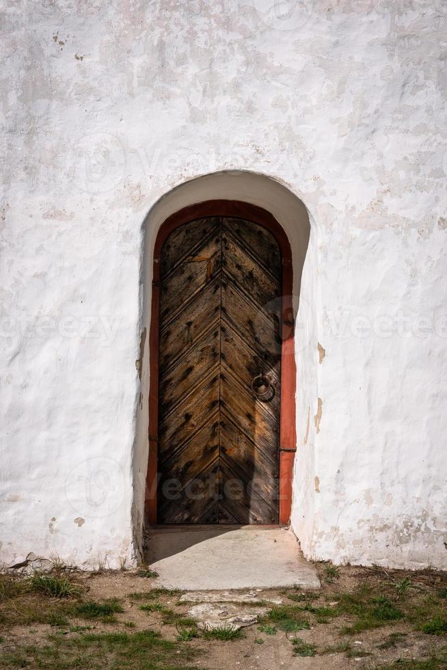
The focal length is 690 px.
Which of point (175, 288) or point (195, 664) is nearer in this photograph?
point (195, 664)

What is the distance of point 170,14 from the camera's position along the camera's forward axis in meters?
4.30

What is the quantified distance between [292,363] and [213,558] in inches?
57.9

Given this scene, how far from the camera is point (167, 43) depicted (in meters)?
4.30

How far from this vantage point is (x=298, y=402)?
16.2 ft

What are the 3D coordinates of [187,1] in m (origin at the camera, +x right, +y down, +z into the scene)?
(-0.22, -2.09, 4.31)

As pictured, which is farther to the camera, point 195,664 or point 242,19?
point 242,19

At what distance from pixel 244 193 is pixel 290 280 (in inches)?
28.4

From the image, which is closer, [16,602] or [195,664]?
[195,664]

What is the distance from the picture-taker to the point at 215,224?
5047 millimetres

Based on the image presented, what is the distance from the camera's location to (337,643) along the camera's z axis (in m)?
3.46

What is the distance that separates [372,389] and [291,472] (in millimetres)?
1004

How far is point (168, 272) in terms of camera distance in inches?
196

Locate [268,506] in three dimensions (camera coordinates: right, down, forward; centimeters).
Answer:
(33, 126, 504)

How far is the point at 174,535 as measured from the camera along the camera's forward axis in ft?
15.7

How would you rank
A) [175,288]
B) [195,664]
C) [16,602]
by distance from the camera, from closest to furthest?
1. [195,664]
2. [16,602]
3. [175,288]

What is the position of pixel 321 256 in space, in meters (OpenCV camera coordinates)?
(0.62, -0.49, 4.36)

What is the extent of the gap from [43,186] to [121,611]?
255cm

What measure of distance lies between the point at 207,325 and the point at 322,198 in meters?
1.27

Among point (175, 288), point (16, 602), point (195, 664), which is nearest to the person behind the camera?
point (195, 664)

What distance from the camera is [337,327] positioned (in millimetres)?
4371

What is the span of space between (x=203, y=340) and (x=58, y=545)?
5.59 ft

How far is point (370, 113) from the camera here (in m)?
4.35
